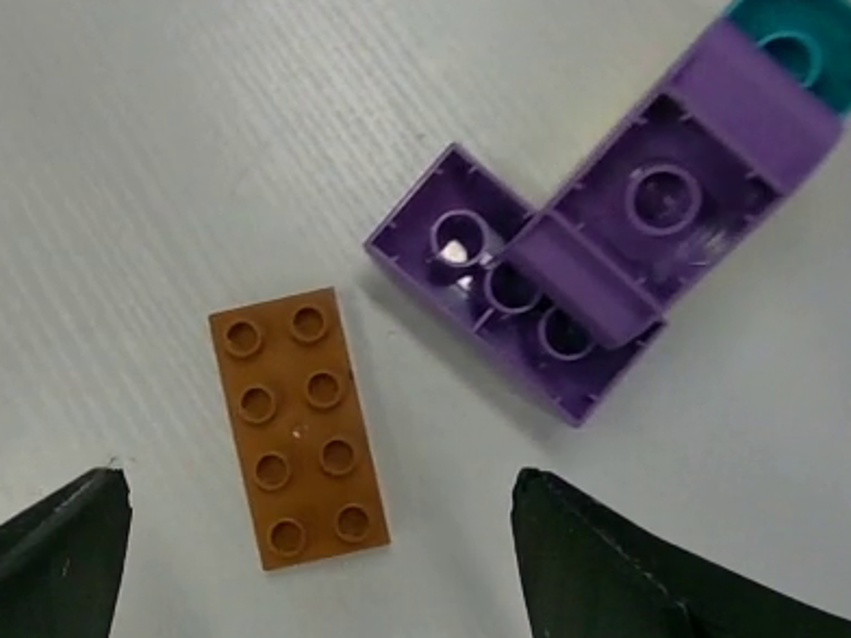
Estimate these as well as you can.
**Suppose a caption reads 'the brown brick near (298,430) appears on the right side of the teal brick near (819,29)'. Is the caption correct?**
No.

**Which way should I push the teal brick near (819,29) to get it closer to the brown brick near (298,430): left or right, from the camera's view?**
Left.

